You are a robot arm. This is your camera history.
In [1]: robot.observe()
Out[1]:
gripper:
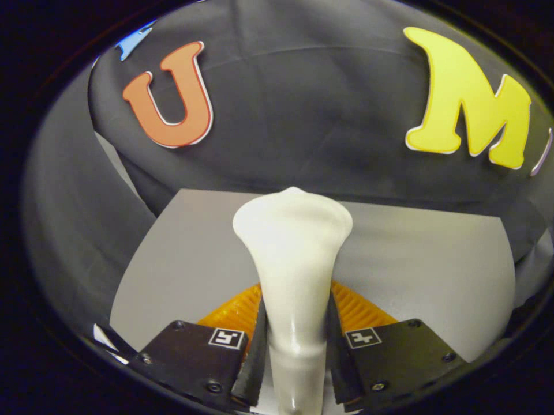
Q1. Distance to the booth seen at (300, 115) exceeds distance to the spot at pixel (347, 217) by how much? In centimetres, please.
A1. 9.2 centimetres.

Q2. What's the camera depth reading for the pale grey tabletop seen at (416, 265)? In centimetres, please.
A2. 15.0 centimetres.

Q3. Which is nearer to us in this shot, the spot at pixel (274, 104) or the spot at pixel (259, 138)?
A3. The spot at pixel (274, 104).

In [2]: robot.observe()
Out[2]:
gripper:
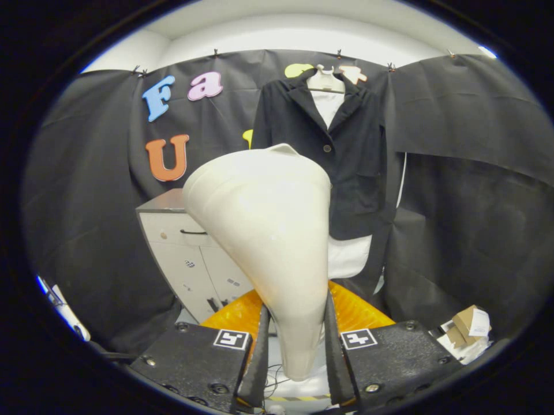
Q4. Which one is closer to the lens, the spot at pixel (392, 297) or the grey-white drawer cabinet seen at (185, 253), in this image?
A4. The grey-white drawer cabinet seen at (185, 253).

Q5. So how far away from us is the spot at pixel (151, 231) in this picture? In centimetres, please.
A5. 63.7 centimetres.

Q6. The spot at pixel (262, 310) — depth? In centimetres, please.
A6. 9.7 centimetres.

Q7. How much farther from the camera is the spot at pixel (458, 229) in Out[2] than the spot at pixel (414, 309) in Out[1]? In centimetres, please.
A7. 48.4 centimetres.

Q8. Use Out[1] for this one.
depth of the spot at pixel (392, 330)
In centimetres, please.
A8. 5.2 centimetres.

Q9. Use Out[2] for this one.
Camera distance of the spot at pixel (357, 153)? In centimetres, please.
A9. 48.4 centimetres.

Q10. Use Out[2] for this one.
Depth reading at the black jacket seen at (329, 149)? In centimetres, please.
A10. 46.9 centimetres.

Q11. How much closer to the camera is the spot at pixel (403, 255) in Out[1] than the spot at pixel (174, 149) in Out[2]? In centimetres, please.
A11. 68.3 centimetres.

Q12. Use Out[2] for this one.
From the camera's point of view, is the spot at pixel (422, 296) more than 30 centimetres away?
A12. Yep.

